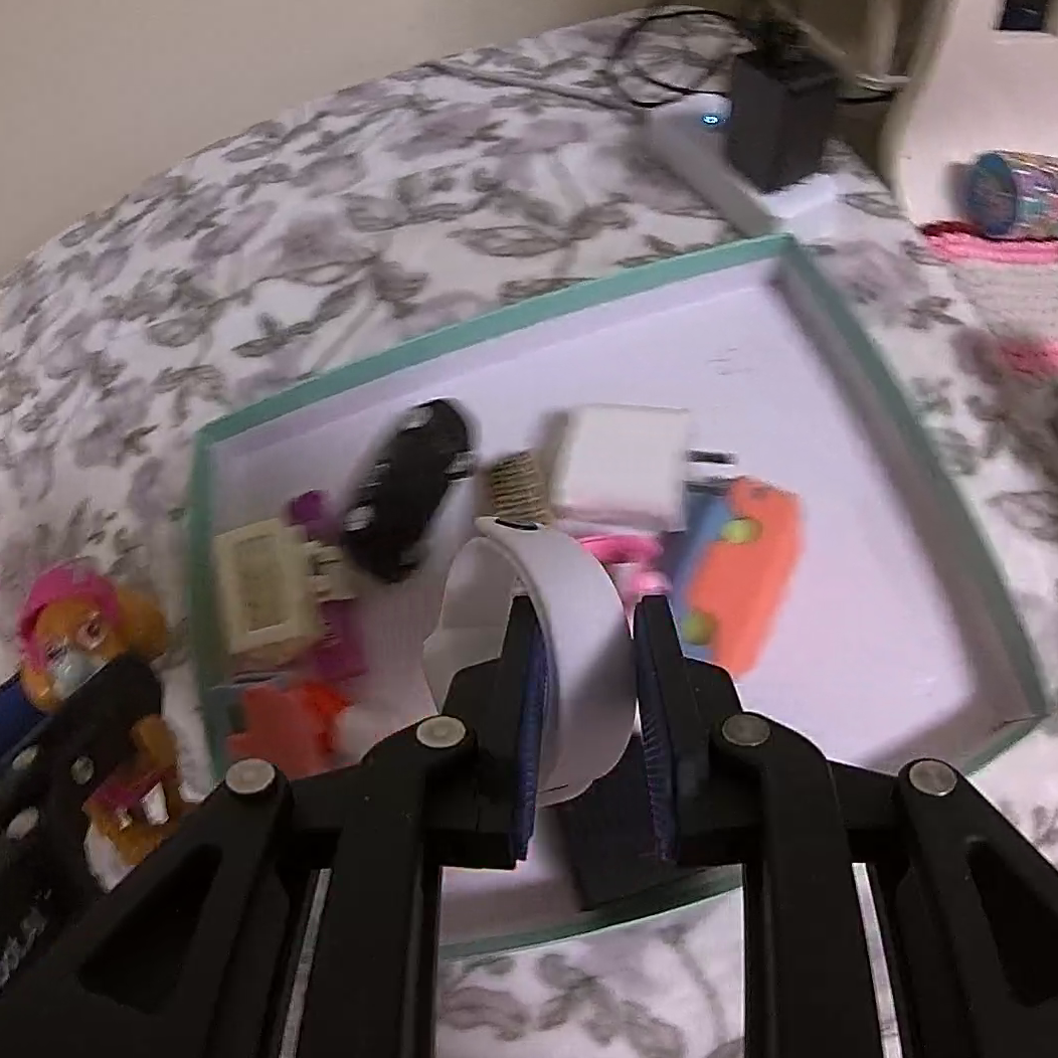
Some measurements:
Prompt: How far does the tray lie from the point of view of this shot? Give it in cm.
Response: 19.8cm.

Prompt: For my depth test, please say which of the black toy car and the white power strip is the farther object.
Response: The white power strip.

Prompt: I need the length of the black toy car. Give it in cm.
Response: 7.2cm.

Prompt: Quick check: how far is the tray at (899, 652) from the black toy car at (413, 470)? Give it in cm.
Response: 19.4cm.

